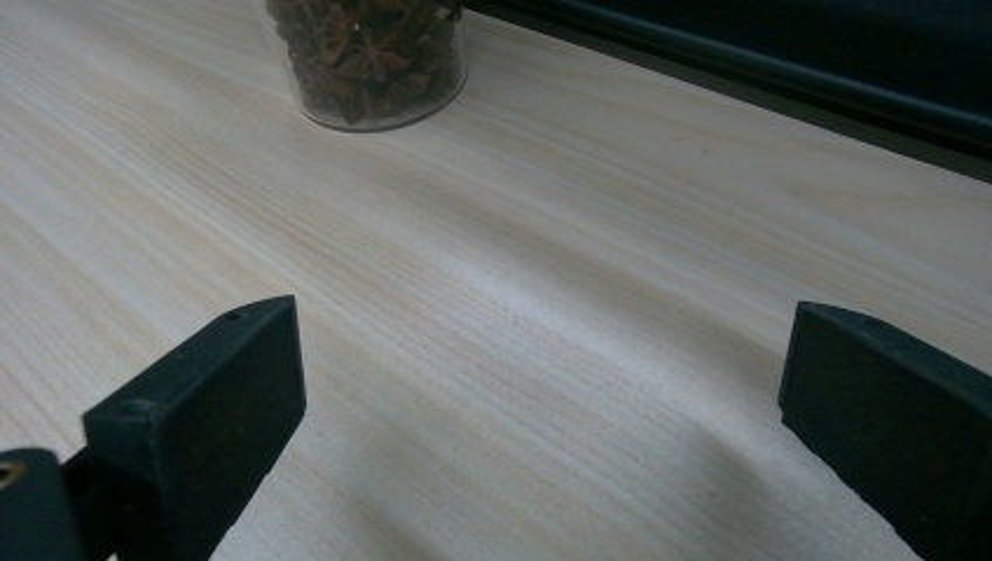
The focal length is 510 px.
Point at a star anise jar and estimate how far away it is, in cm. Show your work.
Position in the image: (370, 52)
Edge pixels: (286, 65), (464, 65)
Apparent size = 464 - 286 = 178 px
True size ≈ 5.8 cm
Distance = focal length × true size / apparent size = 510 × 5.8 / 178 = 16.6 cm
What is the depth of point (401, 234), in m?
0.14
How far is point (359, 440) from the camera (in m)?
0.11
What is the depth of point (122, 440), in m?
0.05
